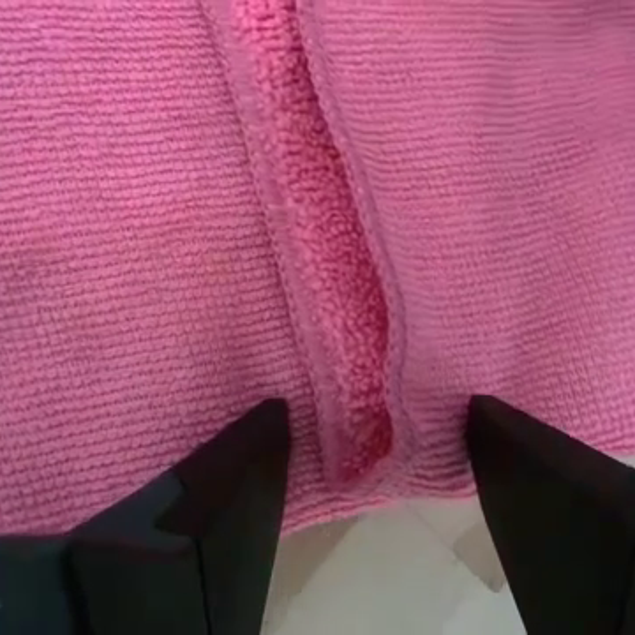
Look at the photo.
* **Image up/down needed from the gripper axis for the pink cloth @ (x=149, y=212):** up
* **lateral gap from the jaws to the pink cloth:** 41 mm to the left
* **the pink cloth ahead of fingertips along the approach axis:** 8 mm
